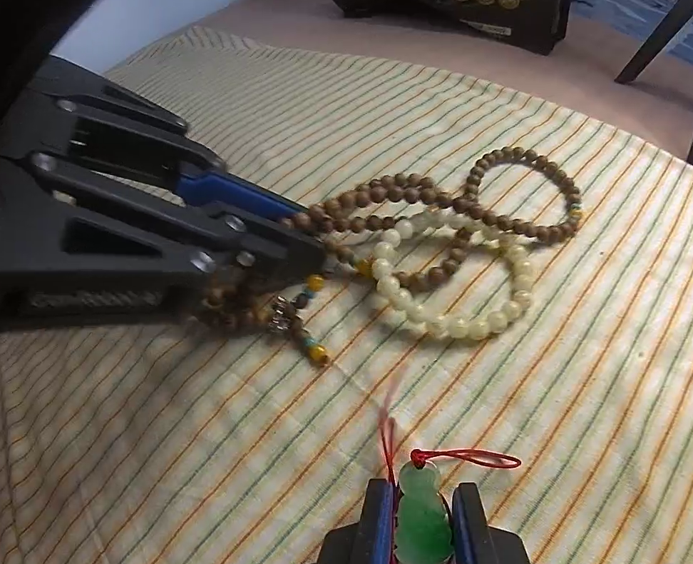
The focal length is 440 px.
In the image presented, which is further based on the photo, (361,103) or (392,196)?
(361,103)

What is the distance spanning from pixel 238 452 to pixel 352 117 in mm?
197

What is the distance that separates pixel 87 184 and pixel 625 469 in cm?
17.6

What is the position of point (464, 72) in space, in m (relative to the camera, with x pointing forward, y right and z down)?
(0.290, 0.078, -0.158)

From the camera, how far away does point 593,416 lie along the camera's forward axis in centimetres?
12.4

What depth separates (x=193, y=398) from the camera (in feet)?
0.494

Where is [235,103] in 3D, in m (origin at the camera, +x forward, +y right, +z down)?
(0.286, -0.080, -0.127)

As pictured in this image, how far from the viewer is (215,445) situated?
0.454 feet

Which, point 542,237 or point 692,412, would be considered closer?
point 692,412

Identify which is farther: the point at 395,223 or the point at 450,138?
the point at 450,138

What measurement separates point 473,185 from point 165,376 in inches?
6.10

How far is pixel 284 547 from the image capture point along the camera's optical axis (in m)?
0.115

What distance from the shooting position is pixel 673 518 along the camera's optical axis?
9.7cm

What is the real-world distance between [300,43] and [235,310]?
0.984 ft

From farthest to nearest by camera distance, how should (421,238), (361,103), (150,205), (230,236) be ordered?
(361,103), (421,238), (230,236), (150,205)

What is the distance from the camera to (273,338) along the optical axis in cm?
16.1

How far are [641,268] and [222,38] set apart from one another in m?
0.422

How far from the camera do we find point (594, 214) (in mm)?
183

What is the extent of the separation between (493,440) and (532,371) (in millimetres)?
29

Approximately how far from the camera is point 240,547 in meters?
0.116

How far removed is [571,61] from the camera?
316 mm

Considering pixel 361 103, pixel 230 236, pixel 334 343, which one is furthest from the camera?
pixel 361 103

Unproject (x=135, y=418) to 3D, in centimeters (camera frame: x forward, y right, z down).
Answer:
(15.0, -8.4, 4.8)
